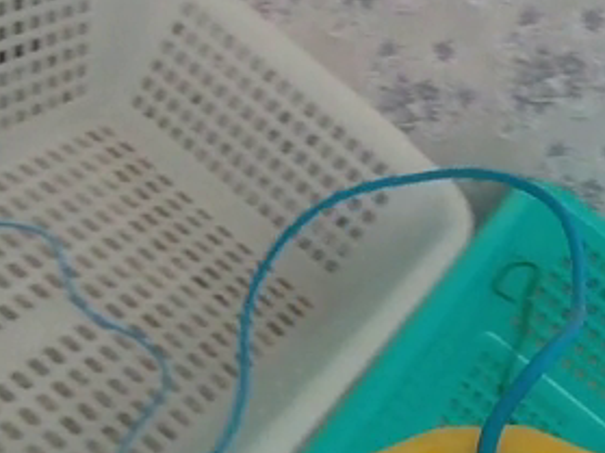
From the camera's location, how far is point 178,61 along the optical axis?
519 millimetres

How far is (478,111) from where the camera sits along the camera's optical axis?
49.3 cm

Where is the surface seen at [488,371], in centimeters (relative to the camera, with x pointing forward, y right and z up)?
(52.7, 11.6, -9.1)

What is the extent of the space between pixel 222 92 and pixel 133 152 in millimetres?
68

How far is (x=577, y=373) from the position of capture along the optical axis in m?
0.531

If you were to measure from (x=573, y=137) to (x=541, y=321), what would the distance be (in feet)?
0.407

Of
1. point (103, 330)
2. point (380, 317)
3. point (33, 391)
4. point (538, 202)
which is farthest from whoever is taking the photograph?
point (538, 202)

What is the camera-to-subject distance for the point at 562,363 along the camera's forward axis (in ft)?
1.745

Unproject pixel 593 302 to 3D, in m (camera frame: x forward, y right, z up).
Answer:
(0.508, 0.178, -0.048)

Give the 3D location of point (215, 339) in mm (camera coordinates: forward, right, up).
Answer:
(480, -44, -60)

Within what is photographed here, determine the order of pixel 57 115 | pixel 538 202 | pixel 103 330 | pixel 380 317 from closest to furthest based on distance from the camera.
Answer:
pixel 380 317, pixel 103 330, pixel 538 202, pixel 57 115

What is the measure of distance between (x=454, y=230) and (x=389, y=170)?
0.056 meters

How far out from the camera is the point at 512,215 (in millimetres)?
469

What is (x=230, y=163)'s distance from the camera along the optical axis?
1.722ft

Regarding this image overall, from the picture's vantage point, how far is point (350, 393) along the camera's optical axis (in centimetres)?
36.3

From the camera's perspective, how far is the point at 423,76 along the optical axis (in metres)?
0.492

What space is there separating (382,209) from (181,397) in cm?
14.4

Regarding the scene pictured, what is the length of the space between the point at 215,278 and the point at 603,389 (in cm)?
25.1

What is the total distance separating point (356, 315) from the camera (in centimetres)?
42.3

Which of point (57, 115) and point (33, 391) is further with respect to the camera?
point (57, 115)

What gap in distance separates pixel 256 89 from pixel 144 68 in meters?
0.075

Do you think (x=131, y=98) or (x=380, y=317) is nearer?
(x=380, y=317)

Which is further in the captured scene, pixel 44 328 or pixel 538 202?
pixel 538 202
